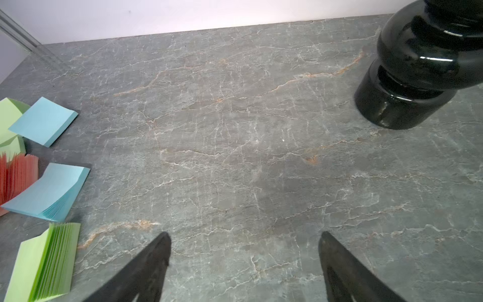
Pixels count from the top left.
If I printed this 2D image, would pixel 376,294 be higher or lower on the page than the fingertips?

Lower

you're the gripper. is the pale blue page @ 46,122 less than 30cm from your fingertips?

No

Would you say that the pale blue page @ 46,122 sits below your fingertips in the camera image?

No

